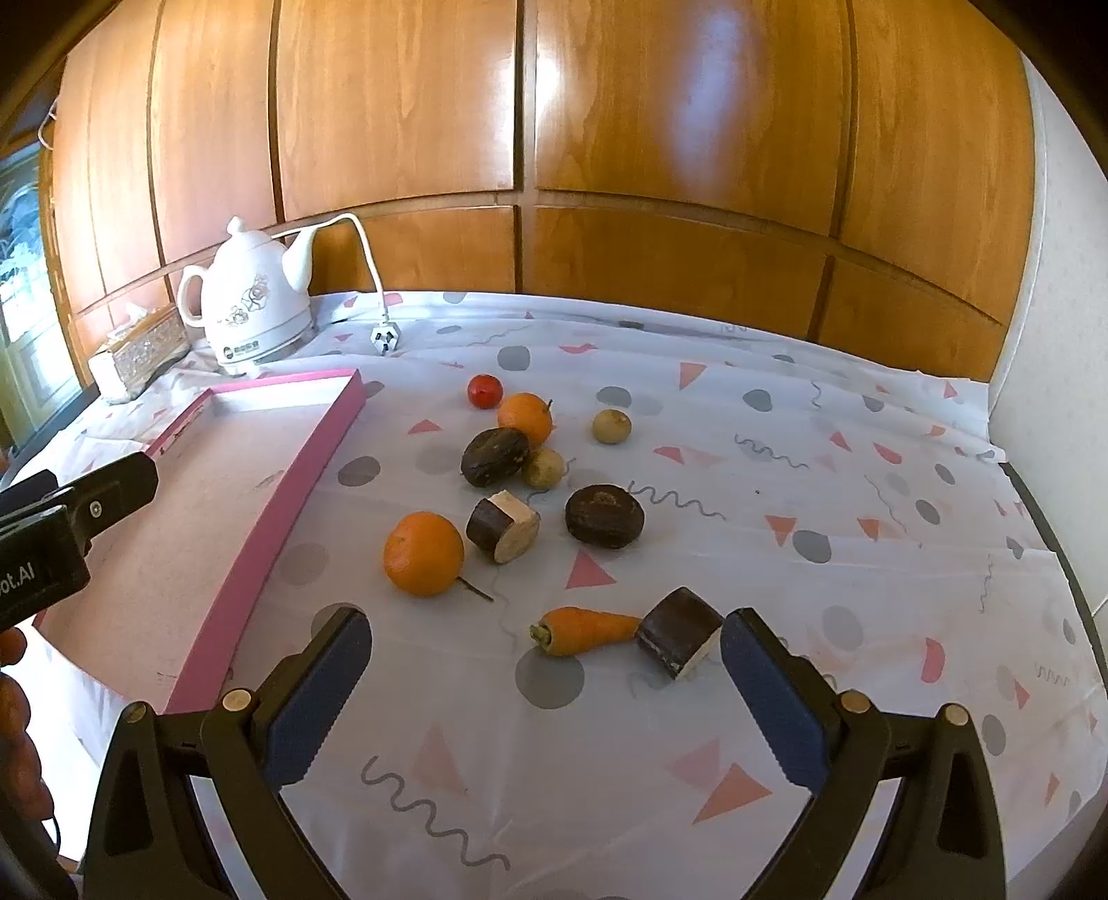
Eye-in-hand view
the carrot/the tomato closer to camera	The carrot.
the orange seen at 424,551 span across	4 cm.
the brown round fruit seen at 609,423 depth value	30 cm.
